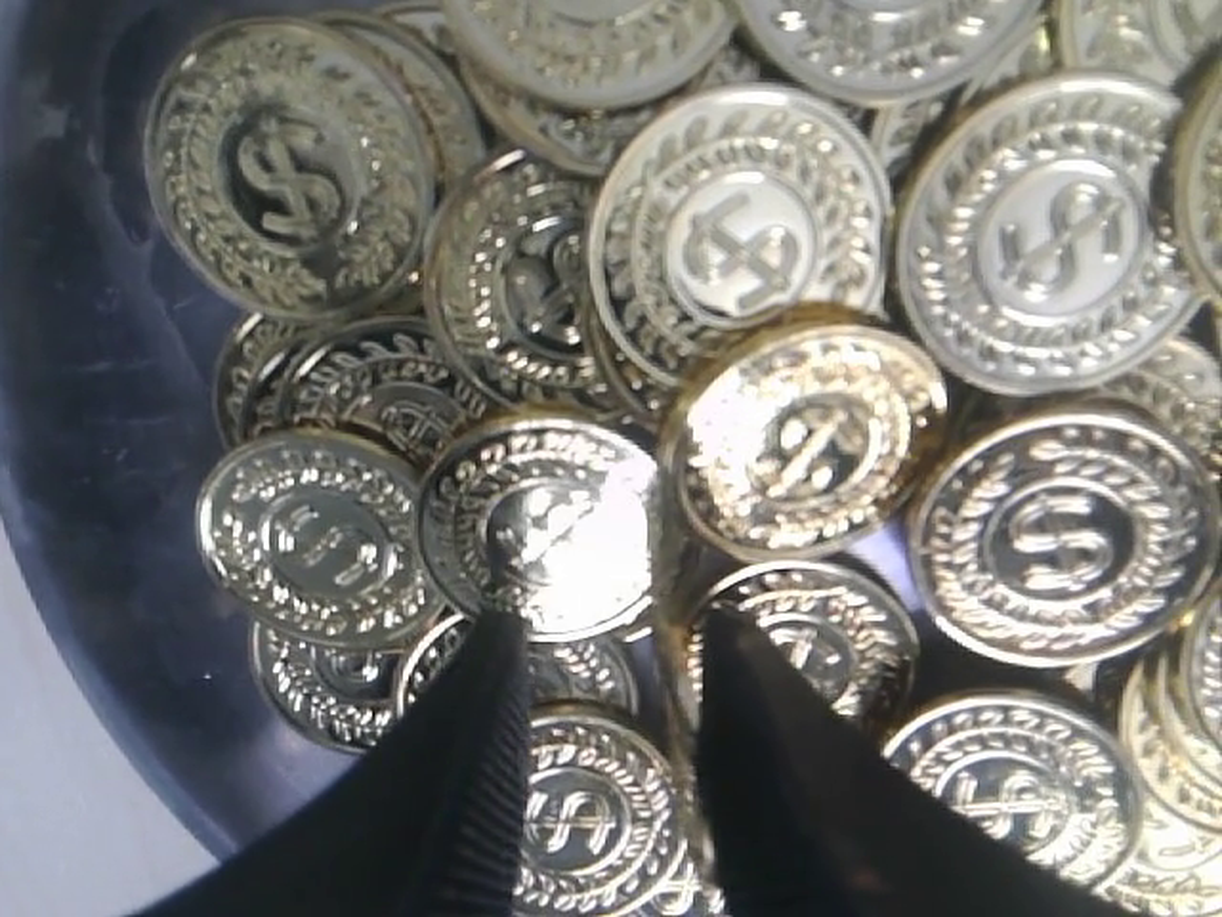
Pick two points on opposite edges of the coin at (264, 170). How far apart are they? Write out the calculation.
Physical size ≈ 3.4 cm
Edge pixels: (146, 170), (430, 170)
Size in pixels = 430 - 146 = 284 px
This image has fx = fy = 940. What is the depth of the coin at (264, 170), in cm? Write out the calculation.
Distance = focal length × physical size / size in pixels = 940 × 3.4 / 284 = 11.3 cm
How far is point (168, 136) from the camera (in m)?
0.11
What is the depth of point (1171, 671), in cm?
11.7
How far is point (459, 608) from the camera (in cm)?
12.3
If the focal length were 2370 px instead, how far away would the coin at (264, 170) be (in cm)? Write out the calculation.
Distance = focal length × physical size / size in pixels = 2370 × 3.4 / 284 = 28.4 cm
